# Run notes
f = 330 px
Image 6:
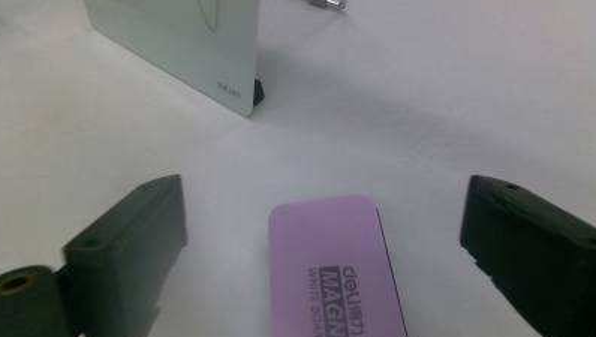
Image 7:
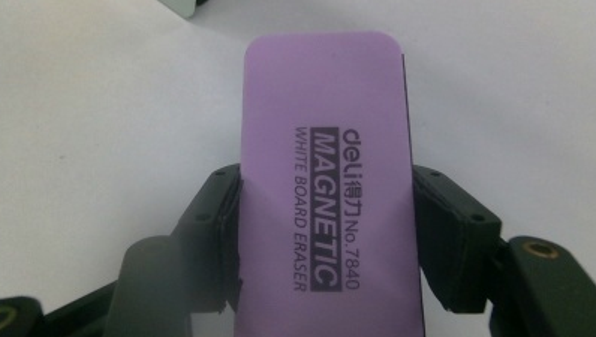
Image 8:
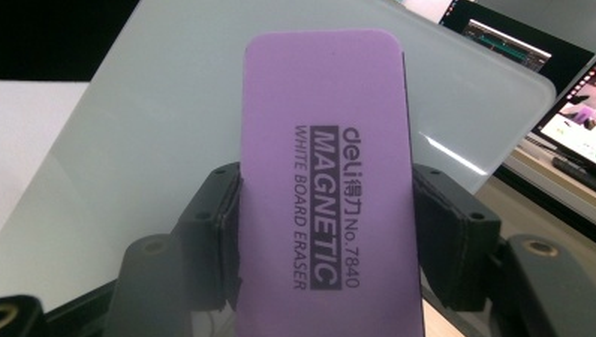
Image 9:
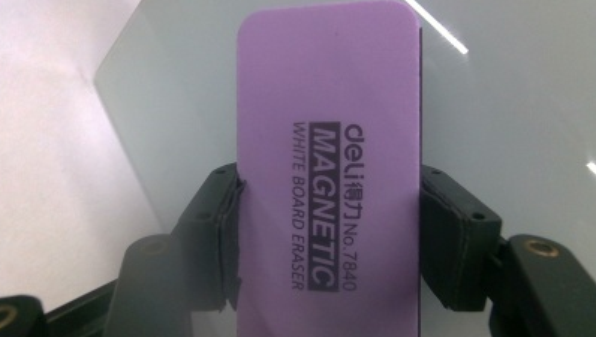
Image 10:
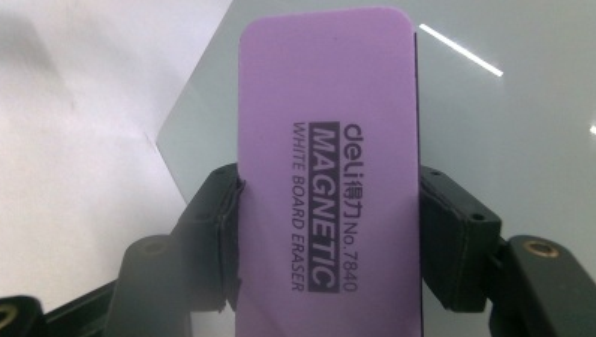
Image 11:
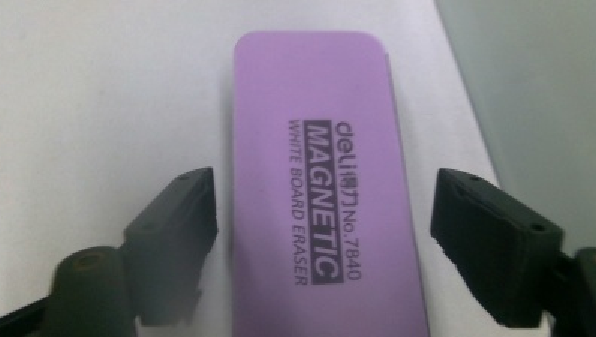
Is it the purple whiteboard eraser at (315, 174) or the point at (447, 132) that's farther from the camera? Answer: point at (447, 132)
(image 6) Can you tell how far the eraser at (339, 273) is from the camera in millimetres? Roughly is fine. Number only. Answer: 134
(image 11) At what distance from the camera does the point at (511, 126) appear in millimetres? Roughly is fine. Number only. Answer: 124
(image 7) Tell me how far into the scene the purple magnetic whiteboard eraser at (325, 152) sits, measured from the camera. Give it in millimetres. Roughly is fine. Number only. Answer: 89
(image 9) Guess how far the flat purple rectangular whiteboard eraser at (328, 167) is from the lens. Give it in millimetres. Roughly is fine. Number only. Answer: 85
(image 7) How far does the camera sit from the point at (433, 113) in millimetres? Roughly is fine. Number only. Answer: 178
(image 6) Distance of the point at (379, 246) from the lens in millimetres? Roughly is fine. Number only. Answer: 139
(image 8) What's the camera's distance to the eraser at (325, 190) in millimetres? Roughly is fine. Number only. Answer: 88
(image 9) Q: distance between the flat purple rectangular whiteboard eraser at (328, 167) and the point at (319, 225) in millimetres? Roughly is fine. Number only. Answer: 15
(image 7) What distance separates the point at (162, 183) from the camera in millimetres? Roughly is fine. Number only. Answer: 148
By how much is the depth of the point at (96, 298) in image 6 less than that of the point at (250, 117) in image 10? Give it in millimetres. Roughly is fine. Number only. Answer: 30
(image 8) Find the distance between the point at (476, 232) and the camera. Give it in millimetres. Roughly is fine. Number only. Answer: 69
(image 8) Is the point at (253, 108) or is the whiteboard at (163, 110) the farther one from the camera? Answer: whiteboard at (163, 110)
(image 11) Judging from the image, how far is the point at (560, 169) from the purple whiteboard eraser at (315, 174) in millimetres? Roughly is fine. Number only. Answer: 85
